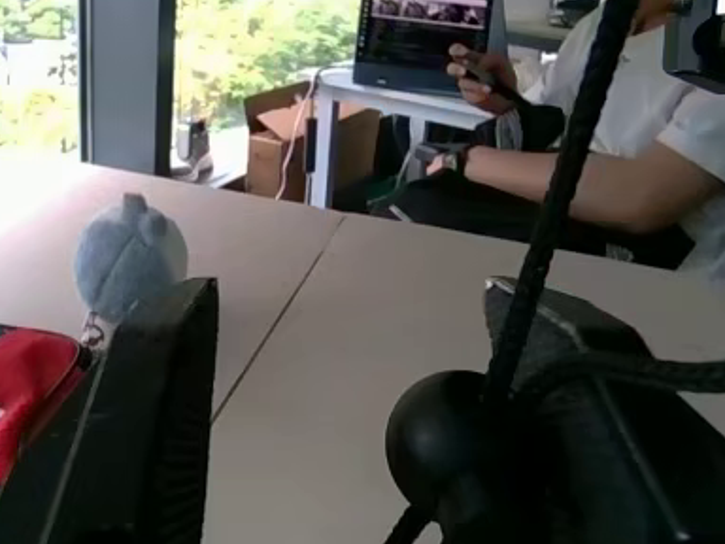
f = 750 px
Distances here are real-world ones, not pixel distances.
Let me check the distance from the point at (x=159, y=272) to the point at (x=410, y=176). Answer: Straight line: 68.9 centimeters.
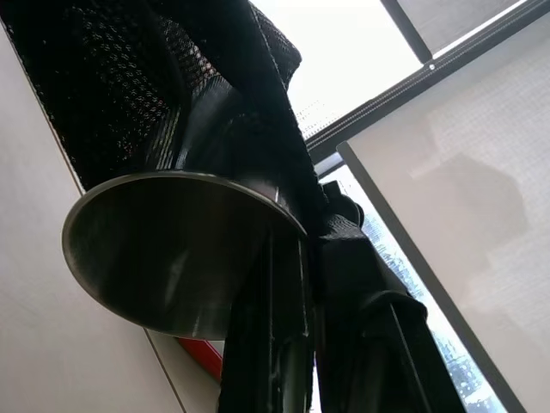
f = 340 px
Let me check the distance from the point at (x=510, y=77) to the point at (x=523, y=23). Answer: Straight line: 10.6 centimeters.
